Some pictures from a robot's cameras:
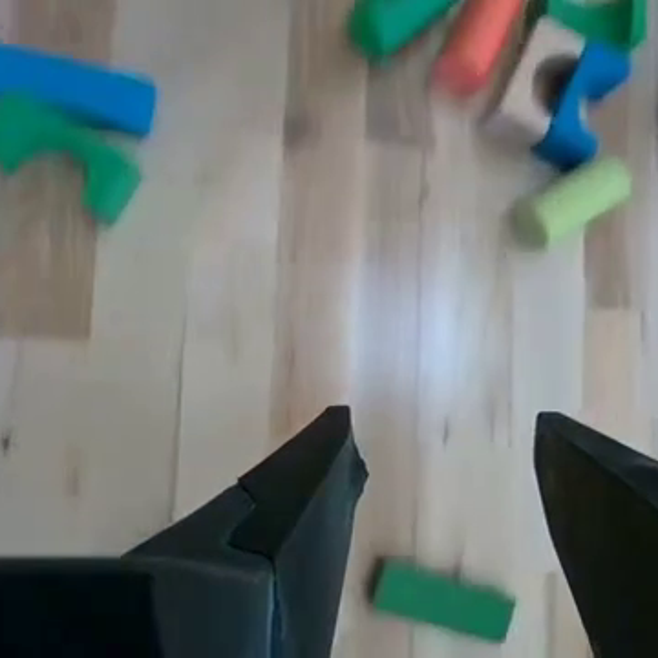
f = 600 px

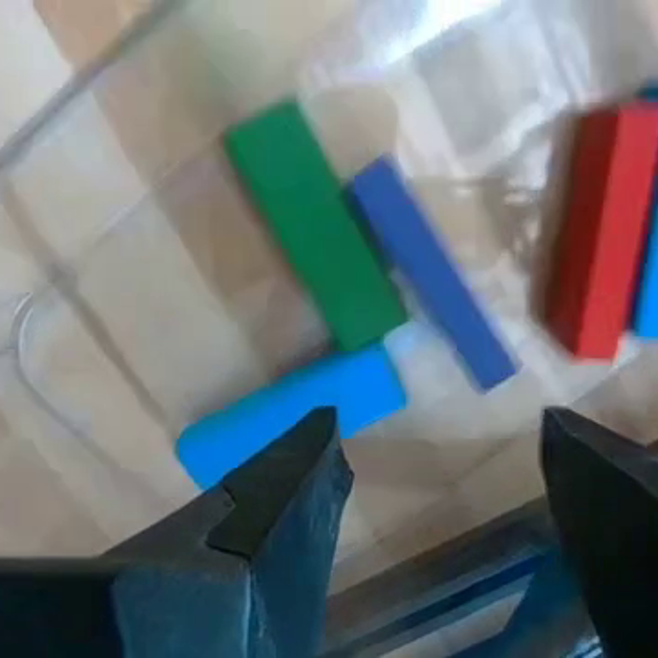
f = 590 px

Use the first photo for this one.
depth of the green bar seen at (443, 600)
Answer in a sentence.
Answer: The distance between the lens and the green bar seen at (443, 600) is 0.299 m.
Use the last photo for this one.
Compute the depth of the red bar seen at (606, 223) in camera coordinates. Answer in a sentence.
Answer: The red bar seen at (606, 223) has a depth from the camera of 0.167 m.
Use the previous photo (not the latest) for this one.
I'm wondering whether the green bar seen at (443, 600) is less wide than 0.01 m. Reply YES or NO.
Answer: NO
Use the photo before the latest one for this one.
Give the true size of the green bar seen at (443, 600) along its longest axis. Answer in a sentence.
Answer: In the real world, the longest dimension of the green bar seen at (443, 600) is about 0.078 m.
